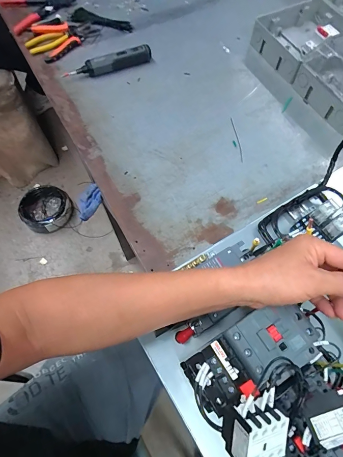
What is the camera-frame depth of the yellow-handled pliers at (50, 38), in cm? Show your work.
Edges: (24, 44), (88, 27)
True size across the view ~ 16.1 cm
Size in pixels = sqrt((88 - 24)**2 + (44 - 27)**2) = 66 px
Focal length ~ 290 px
Depth = focal length * true size / size in pixels = 290 * 16.1 / 66 = 70.7 cm
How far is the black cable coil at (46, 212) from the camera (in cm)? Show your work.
Edges: (17, 209), (73, 209)
True size across the view ~ 22.9 cm
Size in pixels = 73 - 17 = 56 px
Depth = focal length * true size / size in pixels = 290 * 22.9 / 56 = 118.6 cm
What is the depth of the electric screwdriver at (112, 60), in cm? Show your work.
Edges: (62, 76), (151, 52)
True size across the view ~ 21.0 cm
Size in pixels = sqrt((151 - 62)**2 + (76 - 52)**2) = 92 px
Depth = focal length * true size / size in pixels = 290 * 21.0 / 92 = 66.2 cm
